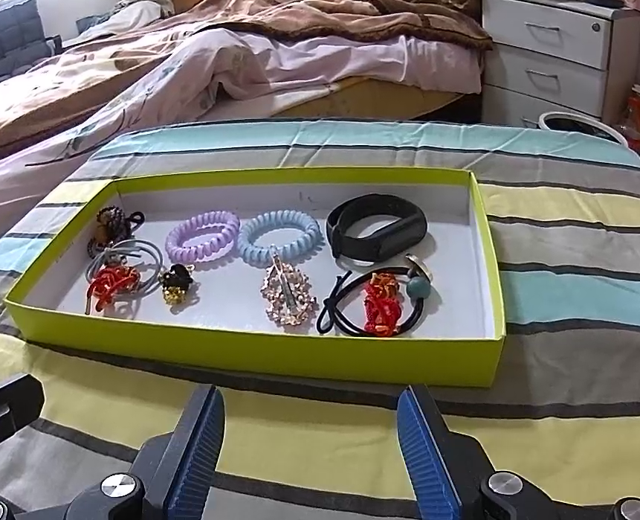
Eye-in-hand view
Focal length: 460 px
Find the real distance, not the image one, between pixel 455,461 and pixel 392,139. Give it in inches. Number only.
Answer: 14.3
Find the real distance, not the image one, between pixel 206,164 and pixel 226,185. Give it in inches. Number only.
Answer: 3.8
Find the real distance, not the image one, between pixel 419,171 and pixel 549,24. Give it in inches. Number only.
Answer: 41.3
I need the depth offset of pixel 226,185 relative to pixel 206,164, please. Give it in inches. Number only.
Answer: -3.3
